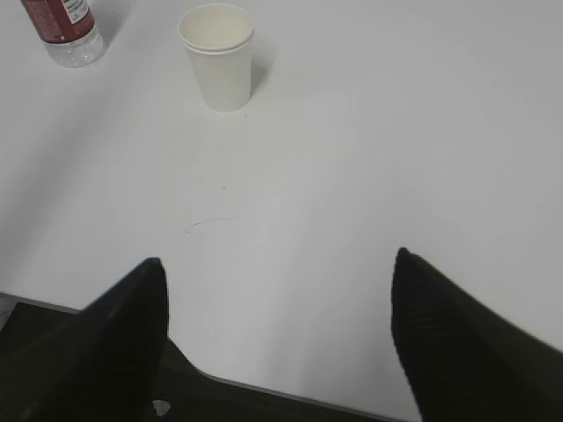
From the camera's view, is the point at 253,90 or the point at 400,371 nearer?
the point at 400,371

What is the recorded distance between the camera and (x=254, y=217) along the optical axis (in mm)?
396

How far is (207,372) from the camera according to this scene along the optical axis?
320mm

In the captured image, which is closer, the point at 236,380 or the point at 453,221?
the point at 236,380

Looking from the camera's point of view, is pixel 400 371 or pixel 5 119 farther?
pixel 5 119

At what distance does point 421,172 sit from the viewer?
424 mm

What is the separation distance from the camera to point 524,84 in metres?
0.49

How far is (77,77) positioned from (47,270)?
0.25 metres

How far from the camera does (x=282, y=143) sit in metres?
0.45

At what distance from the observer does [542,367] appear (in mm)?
69

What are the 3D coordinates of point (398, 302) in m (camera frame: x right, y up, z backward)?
(0.031, -0.029, -0.115)

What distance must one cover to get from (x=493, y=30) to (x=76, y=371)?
0.62 metres

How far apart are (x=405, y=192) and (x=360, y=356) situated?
0.527 ft

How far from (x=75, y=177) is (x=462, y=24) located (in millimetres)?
499

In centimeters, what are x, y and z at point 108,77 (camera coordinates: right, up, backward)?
(-20.3, 13.7, -50.6)

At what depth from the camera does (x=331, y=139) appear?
45.0cm

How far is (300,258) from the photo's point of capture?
0.37m

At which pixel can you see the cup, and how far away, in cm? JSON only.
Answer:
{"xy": [219, 55], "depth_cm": 39.6}
